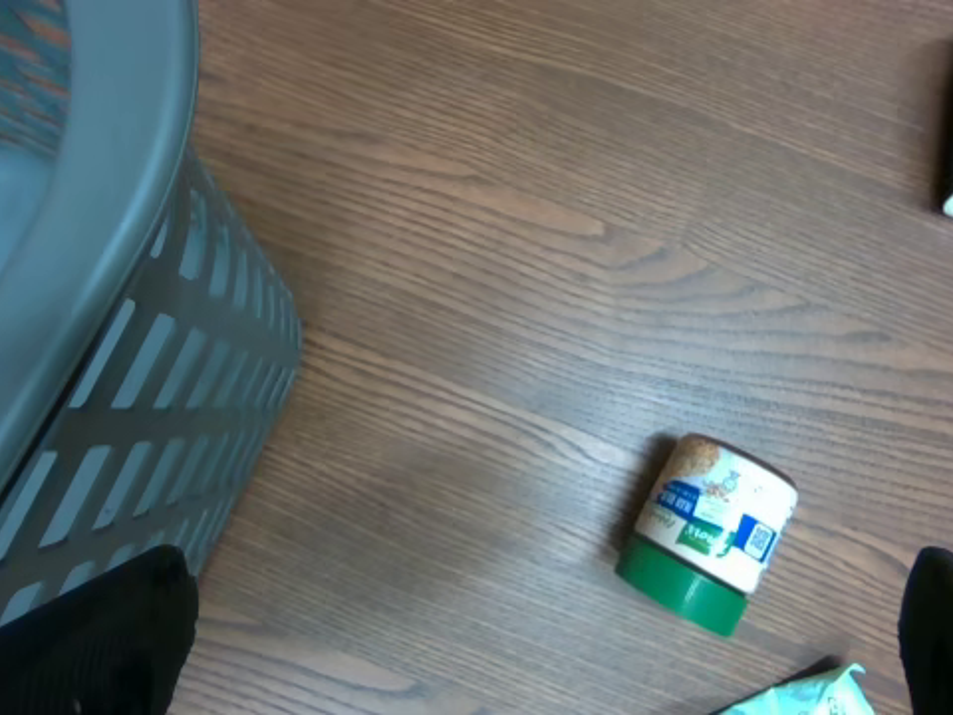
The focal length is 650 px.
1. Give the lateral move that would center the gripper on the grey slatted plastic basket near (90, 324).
Left 0.066m
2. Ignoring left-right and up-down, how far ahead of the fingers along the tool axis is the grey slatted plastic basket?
0.021m
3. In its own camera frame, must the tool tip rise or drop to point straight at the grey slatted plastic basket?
Up
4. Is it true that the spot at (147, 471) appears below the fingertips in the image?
No
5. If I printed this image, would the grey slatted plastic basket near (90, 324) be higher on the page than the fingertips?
Yes
